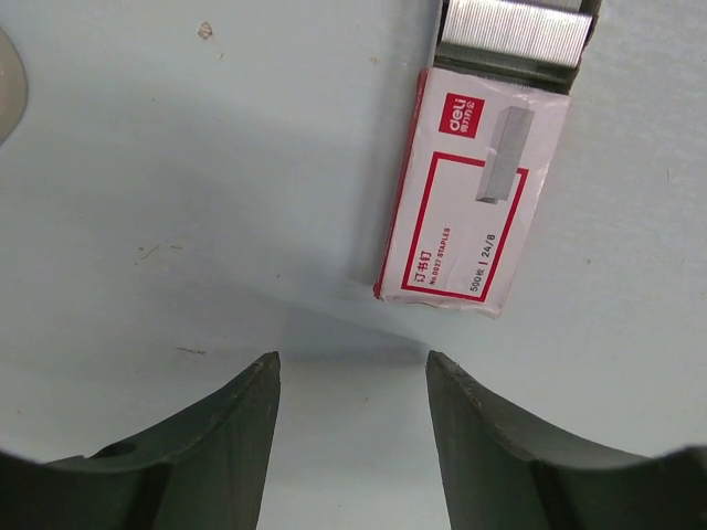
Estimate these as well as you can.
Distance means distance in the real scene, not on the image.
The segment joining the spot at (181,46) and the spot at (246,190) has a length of 4.1 cm.
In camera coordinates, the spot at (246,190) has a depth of 13.0 cm.
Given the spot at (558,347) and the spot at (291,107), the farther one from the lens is the spot at (558,347).
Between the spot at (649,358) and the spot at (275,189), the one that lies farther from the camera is the spot at (649,358).
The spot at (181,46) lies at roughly 11.4 cm from the camera.
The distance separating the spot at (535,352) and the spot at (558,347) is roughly 0.8 cm.
